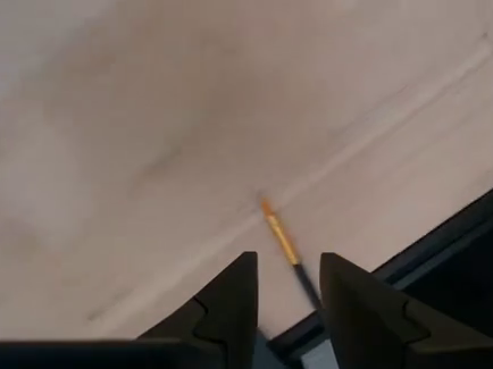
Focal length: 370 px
To place a caption next to the black frame rail at x=482, y=216 outside the gap between the black frame rail at x=482, y=216 and the gripper, should it sit to the right or left of the black frame rail at x=482, y=216?
1. right 2. left
1
Poking the thin paintbrush at x=281, y=236 so it drifts away from the black frame rail at x=482, y=216: left or right side, as the camera sees it?
1. right 2. left
1
